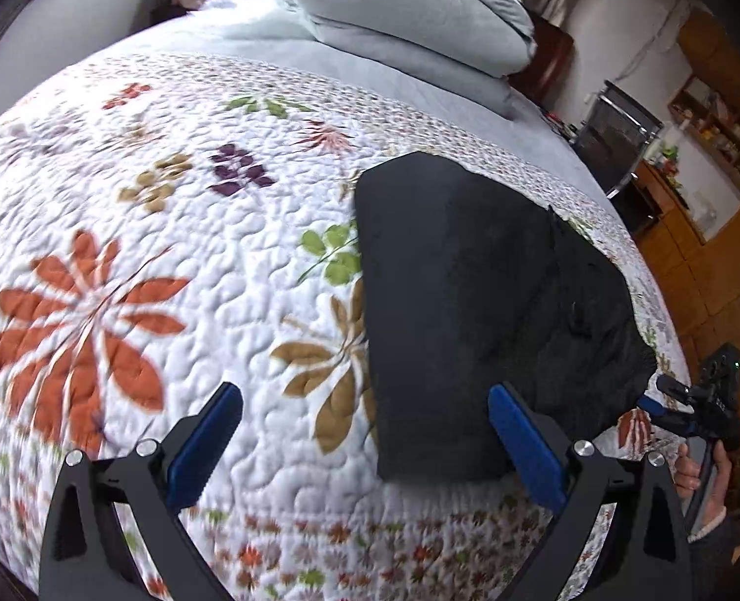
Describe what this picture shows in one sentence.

A gripper with blue pads is held over a bed where a dark piece of folded clothing lies on a white quilt with a colorful leaf pattern, while a hand holds another gripper at the right.

Distance, the quilt located at [191, 235] to the folded pants located at [462, 314] (centimetres)? No need to be exact. Say it as you would aloud.

Twenty centimetres.

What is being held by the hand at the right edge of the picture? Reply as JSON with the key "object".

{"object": "a black handheld gripper"}

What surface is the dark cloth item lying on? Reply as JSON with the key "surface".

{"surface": "a bed covered with a leaf-patterned quilt"}

Would you say the quilt located at [191, 235] sits under 8 centimetres away from the camera? Answer yes or no.

No.

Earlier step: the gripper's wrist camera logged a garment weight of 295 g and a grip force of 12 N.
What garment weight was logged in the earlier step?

The logged garment weight was 295 g.

What's the depth to the folded pants located at [462, 314] (centimetres)? No need to be exact. Say it as you would aloud.

Fifteen centimetres.

